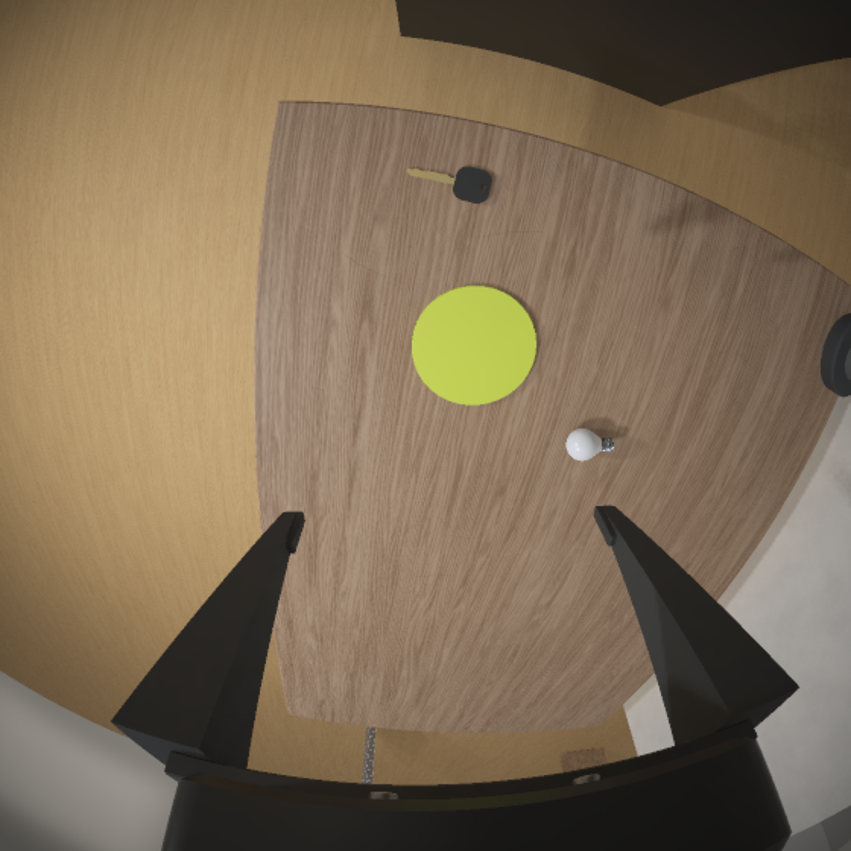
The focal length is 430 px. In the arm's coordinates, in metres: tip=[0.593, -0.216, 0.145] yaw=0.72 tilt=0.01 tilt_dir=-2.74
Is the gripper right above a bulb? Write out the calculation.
Bulb: at (587, 444)
Going straight down, the gripper lands at: (437, 346)
Error right in the picture ≈ 0.119 m
Error up in the picture ≈ -0.071 m
Picture right, in the arm's axes = (cos(yaw), sin(yaw)) = (cos(0.72), sin(0.72)) = (0.752, 0.659)
Picture up, in the arm's axes = (-sin(yaw), cos(yaw)) = (-0.659, 0.752)
Move = error right × picture right + error up × picture up = 0.119 × (0.752, 0.659) + (-0.071) × (-0.659, 0.752) = (0.136, 0.025) m
Target = tip + move = (0.593, -0.216) + (0.136, 0.025) = (0.729, -0.191) m
Distance to move = √(0.136² + 0.025²) = 0.138 m
Lined up (within 0.02 m)? 0.138 ≥ 0.02, so no
